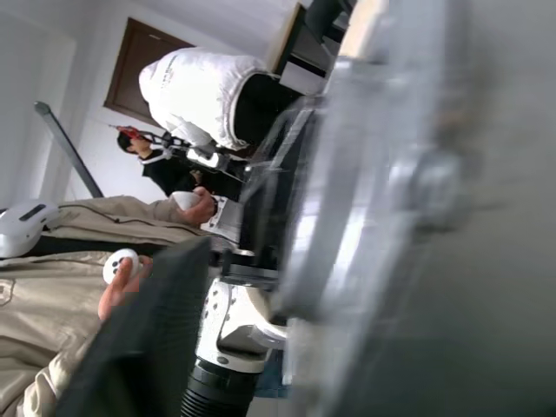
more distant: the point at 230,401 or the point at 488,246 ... the point at 230,401
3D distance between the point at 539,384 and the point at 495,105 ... 6.5 cm
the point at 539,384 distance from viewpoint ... 7.8 cm
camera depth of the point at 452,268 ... 8.3 cm
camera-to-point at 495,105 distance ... 8.1 cm
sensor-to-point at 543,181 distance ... 7.8 cm
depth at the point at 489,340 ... 8.1 cm
